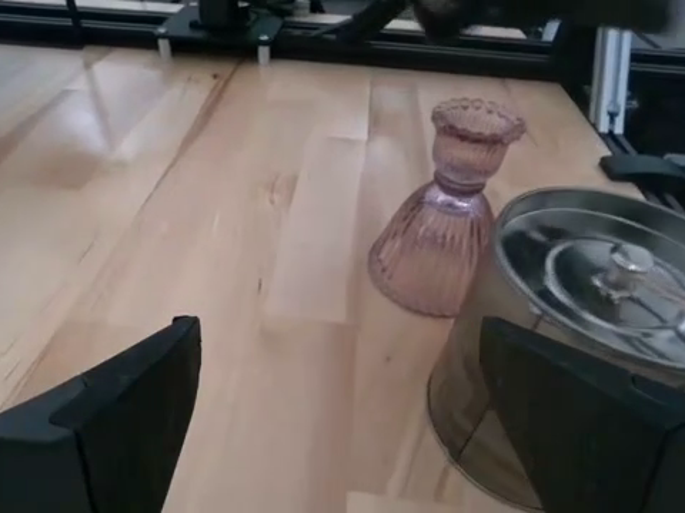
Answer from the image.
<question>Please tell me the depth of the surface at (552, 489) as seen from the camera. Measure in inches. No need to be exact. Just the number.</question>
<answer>3</answer>
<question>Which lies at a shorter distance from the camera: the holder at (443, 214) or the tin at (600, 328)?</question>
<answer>tin</answer>
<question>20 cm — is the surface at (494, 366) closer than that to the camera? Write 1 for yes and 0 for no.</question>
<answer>1</answer>
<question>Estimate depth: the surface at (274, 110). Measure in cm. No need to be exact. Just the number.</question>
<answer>40</answer>
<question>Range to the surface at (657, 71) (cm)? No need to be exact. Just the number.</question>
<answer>49</answer>
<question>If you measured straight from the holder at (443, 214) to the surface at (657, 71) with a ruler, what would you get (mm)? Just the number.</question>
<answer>406</answer>
